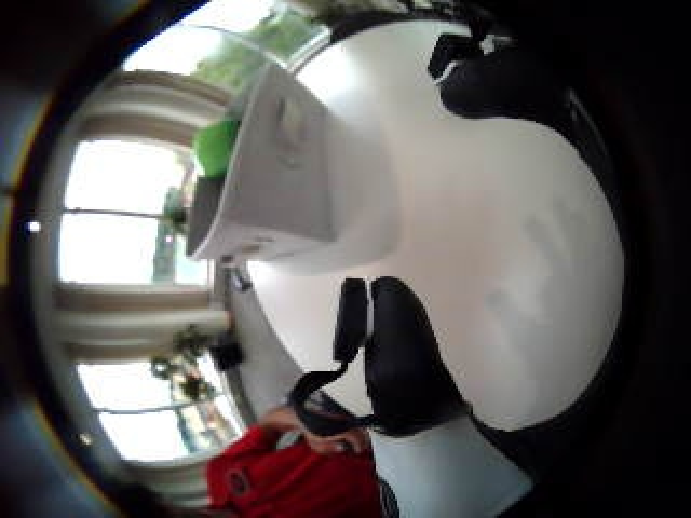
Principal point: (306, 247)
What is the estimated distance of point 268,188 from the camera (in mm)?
162

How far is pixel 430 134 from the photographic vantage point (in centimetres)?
14.3

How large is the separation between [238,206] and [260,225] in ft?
0.09

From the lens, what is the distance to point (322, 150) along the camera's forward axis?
0.25 metres

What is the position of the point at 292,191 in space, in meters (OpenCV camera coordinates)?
(-0.017, -0.067, 0.187)

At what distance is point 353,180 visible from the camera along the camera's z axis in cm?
21.8

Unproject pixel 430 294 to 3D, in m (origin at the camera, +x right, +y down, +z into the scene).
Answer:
(0.126, 0.047, 0.142)

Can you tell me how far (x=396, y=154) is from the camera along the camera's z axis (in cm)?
17.7

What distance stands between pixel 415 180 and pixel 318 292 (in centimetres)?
19.5

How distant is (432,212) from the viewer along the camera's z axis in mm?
147

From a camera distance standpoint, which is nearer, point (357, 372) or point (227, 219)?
point (227, 219)

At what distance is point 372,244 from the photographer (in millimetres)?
192

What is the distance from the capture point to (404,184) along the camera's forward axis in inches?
6.66

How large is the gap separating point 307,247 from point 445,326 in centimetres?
19.9

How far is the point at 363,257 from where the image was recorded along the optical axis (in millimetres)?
198

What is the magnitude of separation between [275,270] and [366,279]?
176 mm

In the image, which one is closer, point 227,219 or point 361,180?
point 227,219

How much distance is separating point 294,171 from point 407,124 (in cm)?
16.6

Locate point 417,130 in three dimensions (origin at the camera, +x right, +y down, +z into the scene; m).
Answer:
(0.139, -0.149, 0.155)

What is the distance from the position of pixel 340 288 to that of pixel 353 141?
219 millimetres
